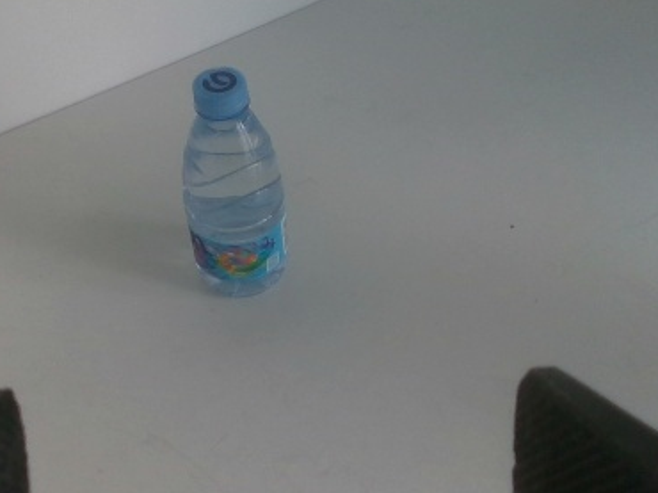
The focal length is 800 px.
the blue cap left-right offset from the gripper axis ... left by 2 cm
the bottle located at (233, 178) forward separation from the gripper tips along the tool axis ... 35 cm
the bottle located at (233, 178) left/right of gripper ... left
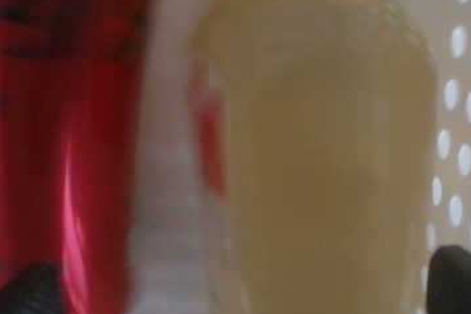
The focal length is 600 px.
the bottle located at (314, 86) left-right offset from the gripper axis ... right by 2 cm
the bottle located at (314, 86) forward separation from the gripper tips along the tool axis ... 9 cm
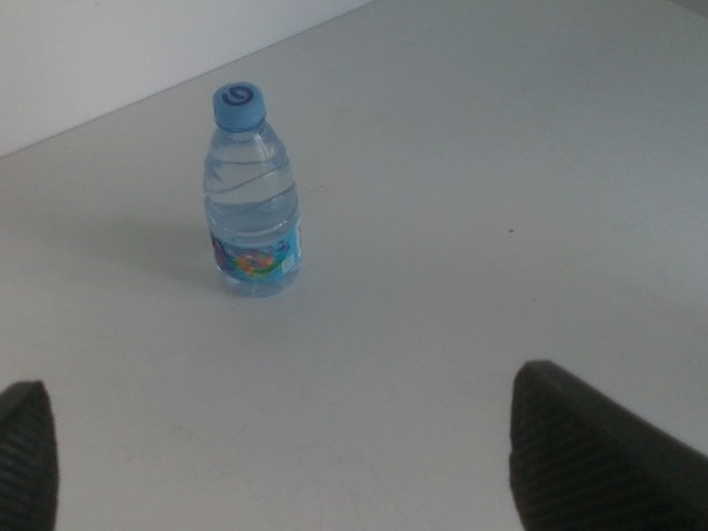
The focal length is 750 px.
the blue cap left-right offset from the gripper axis ... left by 2 cm
the blue cap forward separation from the gripper tips along the tool axis ... 34 cm
